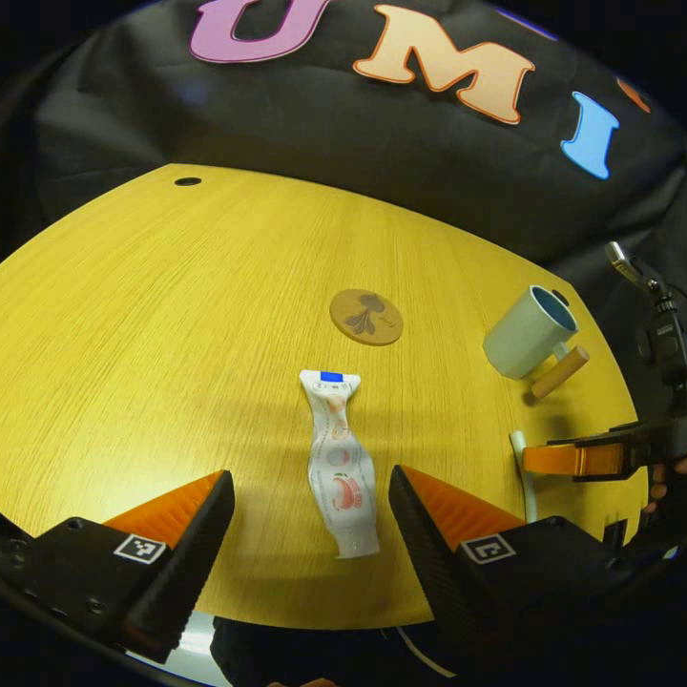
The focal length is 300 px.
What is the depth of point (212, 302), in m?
0.275
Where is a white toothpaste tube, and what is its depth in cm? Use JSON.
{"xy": [338, 470], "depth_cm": 18.0}
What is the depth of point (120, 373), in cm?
20.8
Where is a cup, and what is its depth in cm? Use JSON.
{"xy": [532, 330], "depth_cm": 24.4}
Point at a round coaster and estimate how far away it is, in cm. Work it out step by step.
Location: (367, 318)
Edge pixels: (331, 308), (403, 326)
Apparent size = sqrt((403 - 331)^2 + (326 - 308)^2) = 74 px
Actual size ≈ 7.7 cm
Depth = focal length * actual size / apparent size = 300 * 7.7 / 74 = 31.2 cm
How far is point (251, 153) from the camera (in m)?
0.507
